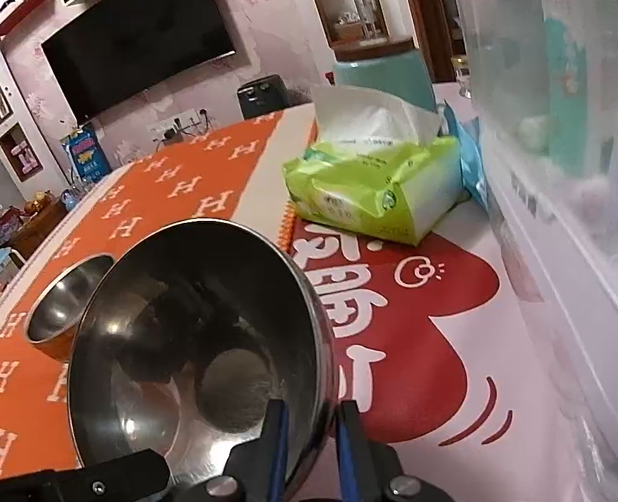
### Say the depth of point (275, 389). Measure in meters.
It's roughly 0.158 meters from the lens.

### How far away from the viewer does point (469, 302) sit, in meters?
Around 0.235 meters.

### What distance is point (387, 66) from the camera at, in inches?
The depth is 13.6 inches.

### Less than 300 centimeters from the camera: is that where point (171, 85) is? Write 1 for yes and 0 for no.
1

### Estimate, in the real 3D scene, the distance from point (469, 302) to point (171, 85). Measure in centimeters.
I'd say 212.7 centimeters.

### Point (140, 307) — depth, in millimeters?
172 millimeters from the camera.

